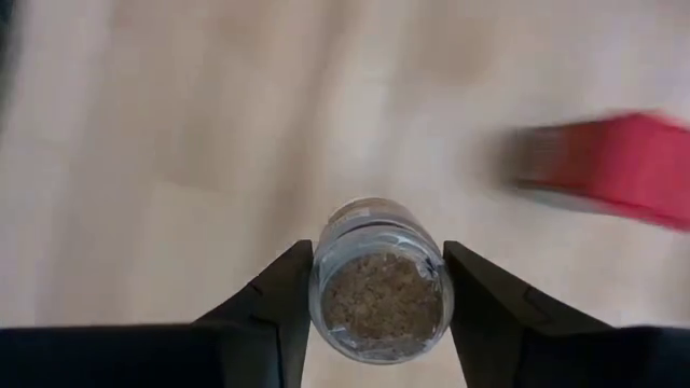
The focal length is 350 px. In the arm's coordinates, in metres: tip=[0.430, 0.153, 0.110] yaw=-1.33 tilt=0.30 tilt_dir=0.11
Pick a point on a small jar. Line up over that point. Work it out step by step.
Small jar: pixel (380, 283)
Going straight down, the gripper lands at: (380, 254)
Offset right in the picture: about -0.003 m
Offset up in the picture: about -0.001 m
Picture right, in the arm's axes = (cos(yaw), sin(yaw)) = (cos(-1.33), sin(-1.33)) = (0.238, -0.971)
Picture up, in the arm's axes = (-sin(yaw), cos(yaw)) = (0.971, 0.238)
Move = offset right * picture right + offset up * picture up = -0.003 * (0.238, -0.971) + (-0.001) * (0.971, 0.238) = (-0.002, 0.003) m
Target = tip + move = (0.430, 0.153) + (-0.002, 0.003) = (0.428, 0.156) m
Distance to move = sqrt((-0.002)^2 + 0.003^2) = 0.004 m
Lined up before the move (within 0.02 m)? 0.004 < 0.02, so yes
